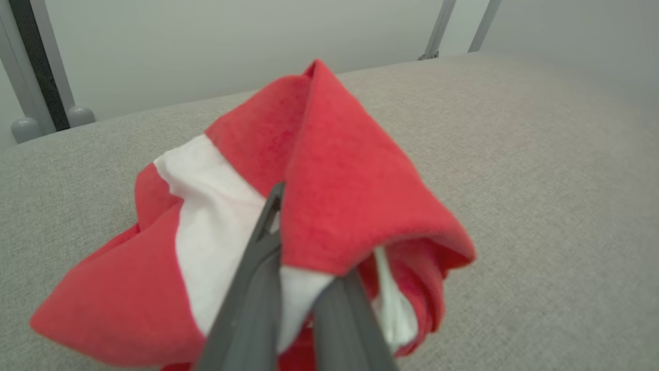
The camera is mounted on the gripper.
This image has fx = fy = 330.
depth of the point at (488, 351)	187 mm.
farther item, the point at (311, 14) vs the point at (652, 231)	The point at (311, 14).
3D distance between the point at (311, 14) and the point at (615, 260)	684 mm.
